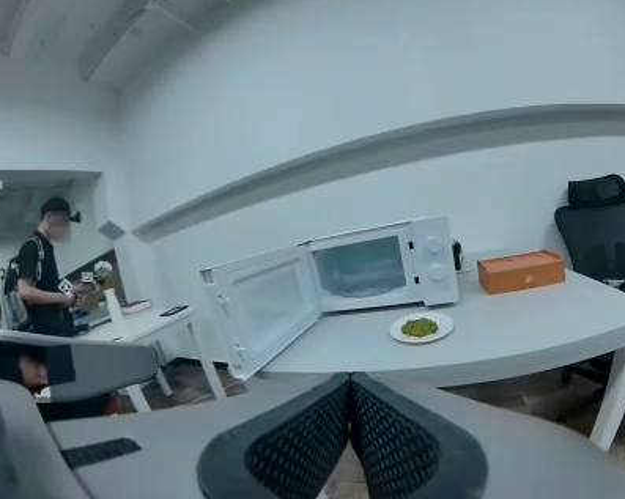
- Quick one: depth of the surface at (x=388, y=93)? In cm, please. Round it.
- Close to 109 centimetres.
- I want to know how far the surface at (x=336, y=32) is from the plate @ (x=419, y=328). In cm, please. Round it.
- Around 165 centimetres, point to point.
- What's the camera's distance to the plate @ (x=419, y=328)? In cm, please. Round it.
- 50 centimetres, roughly.
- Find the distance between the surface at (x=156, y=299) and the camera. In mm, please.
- Maybe 2357 millimetres.
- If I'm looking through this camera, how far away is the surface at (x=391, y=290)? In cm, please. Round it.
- 72 centimetres.
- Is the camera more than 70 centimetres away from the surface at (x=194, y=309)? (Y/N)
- Y
